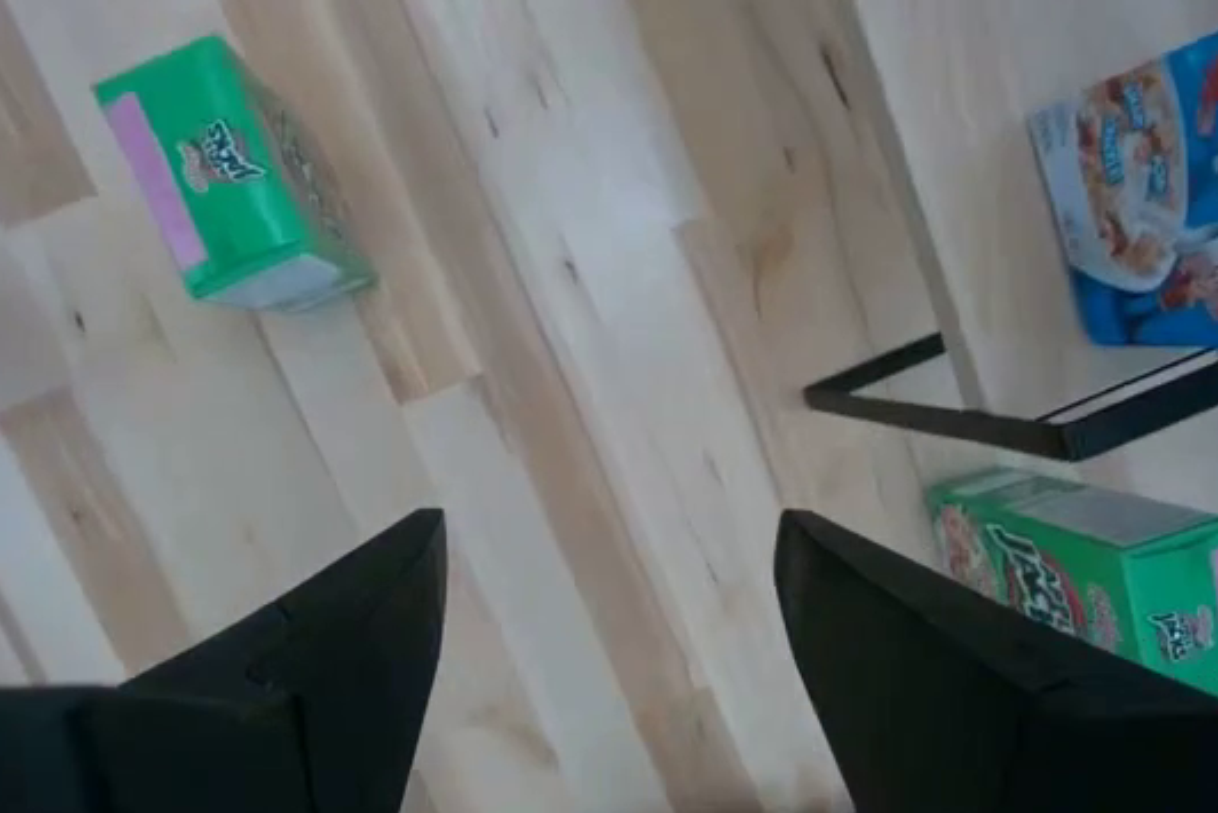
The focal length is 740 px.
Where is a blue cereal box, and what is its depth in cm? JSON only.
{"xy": [1157, 145], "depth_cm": 17.9}
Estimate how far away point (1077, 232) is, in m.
0.211
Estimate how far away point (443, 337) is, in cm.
35.7
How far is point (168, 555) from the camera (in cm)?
36.0
